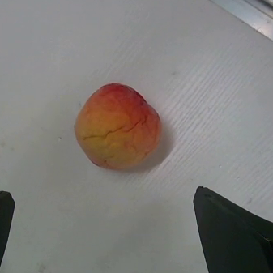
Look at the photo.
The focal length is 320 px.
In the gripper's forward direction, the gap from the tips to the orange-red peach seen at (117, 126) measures 76mm.
